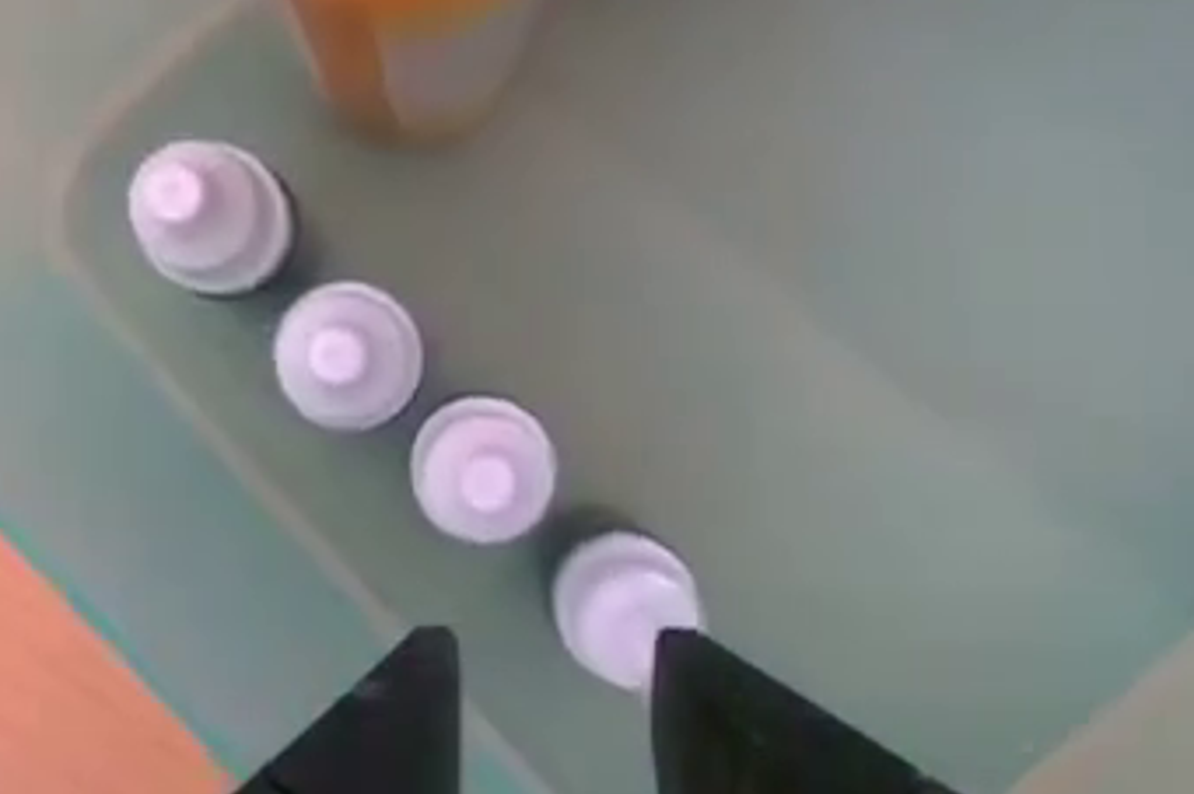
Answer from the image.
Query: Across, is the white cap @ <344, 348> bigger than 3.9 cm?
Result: Nope
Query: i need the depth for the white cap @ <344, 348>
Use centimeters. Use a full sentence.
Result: The distance between the lens and the white cap @ <344, 348> is 13.6 cm.
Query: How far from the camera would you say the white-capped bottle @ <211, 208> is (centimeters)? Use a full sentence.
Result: The z-distance from the camera to the white-capped bottle @ <211, 208> is 13.9 cm.
